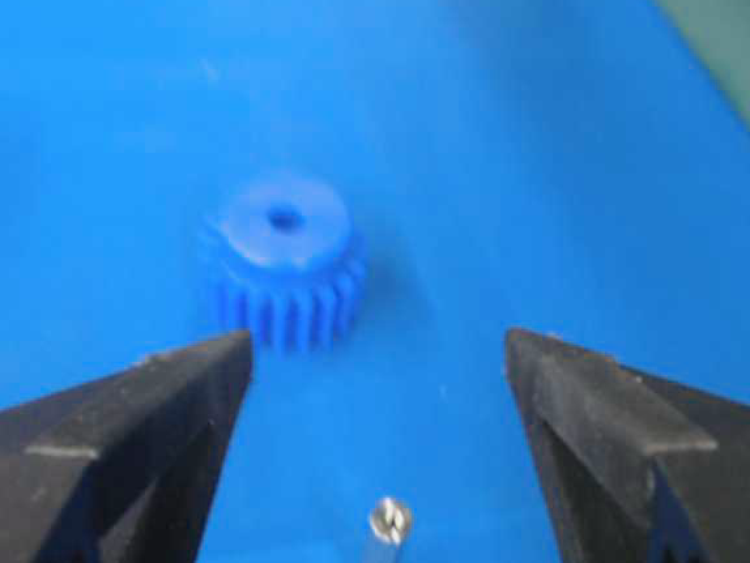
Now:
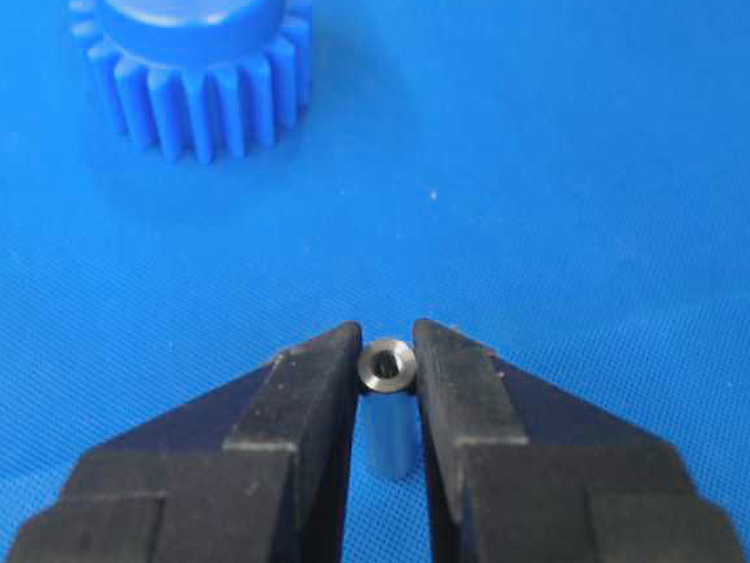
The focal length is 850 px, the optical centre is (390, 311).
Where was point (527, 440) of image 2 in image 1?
on the gripper
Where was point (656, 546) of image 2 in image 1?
on the gripper
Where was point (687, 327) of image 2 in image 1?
hidden
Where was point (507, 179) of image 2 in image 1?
hidden
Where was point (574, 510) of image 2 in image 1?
on the gripper
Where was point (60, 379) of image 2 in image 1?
hidden
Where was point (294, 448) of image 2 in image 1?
on the gripper
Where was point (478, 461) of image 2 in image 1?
on the gripper
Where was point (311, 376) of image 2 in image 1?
on the gripper
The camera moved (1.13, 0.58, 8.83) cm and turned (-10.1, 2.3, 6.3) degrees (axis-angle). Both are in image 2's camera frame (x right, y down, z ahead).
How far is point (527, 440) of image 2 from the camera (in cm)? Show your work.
Same point in image 1: it moves with the camera, so can't triangulate
Depth by eye ≈ 9.7 cm
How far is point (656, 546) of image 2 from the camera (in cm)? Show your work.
Same point in image 1: it moves with the camera, so can't triangulate
Depth by eye ≈ 7.8 cm
